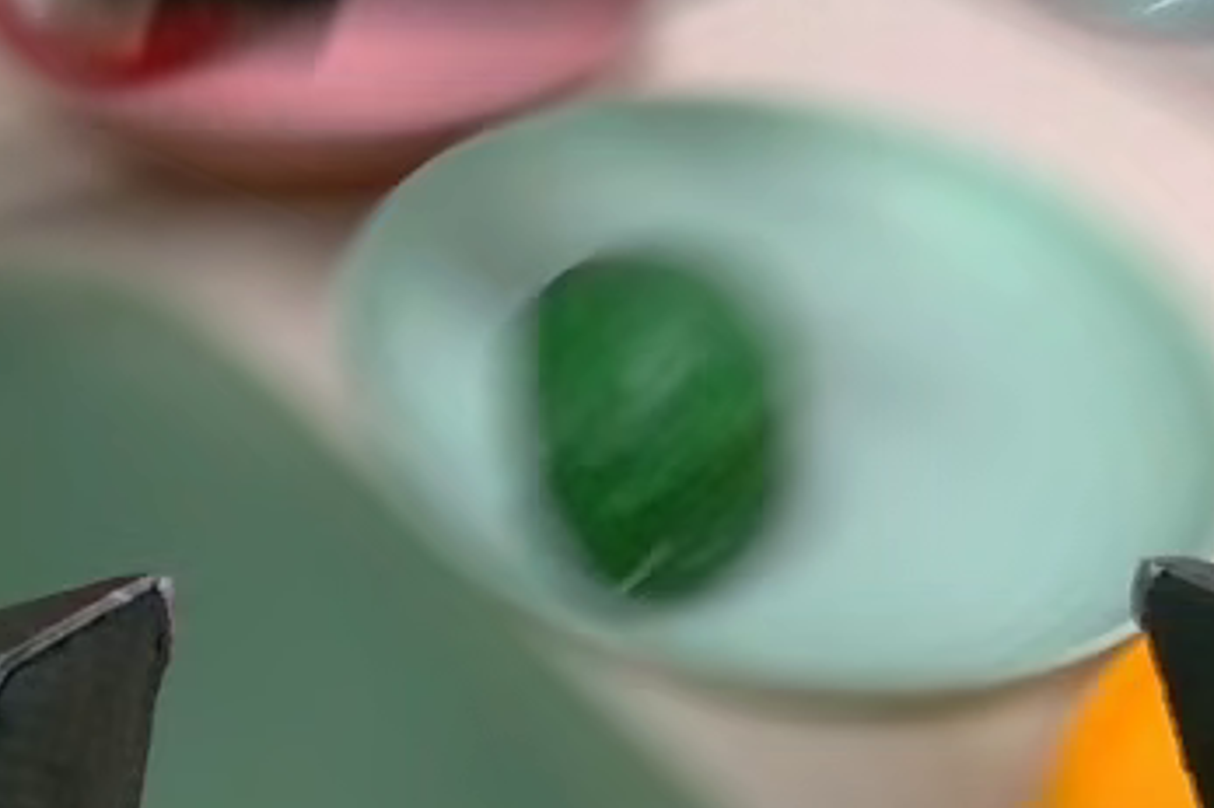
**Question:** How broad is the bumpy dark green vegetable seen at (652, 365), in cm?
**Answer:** 5.0

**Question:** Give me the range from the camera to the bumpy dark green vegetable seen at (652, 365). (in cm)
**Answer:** 27.2

